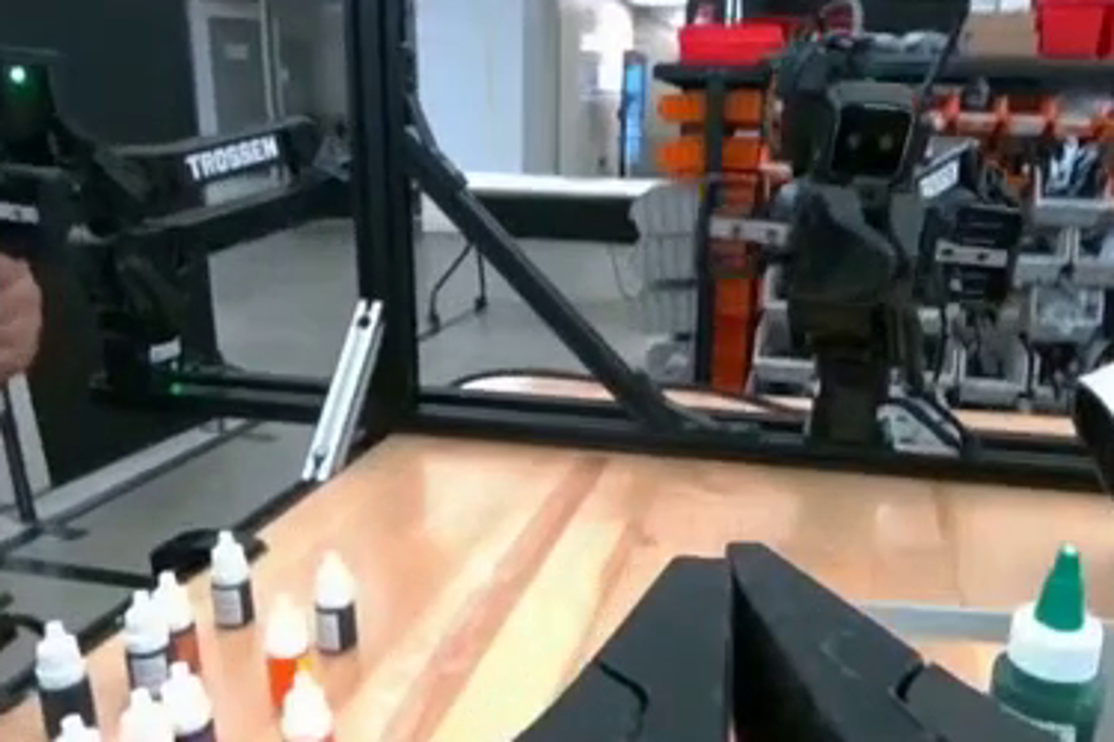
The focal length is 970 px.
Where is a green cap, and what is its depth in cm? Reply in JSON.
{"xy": [1059, 603], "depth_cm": 30.2}
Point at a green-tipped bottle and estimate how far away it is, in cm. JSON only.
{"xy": [1047, 678], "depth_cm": 30.1}
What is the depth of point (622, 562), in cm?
56.4
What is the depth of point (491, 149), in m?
4.77
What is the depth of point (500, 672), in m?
0.45
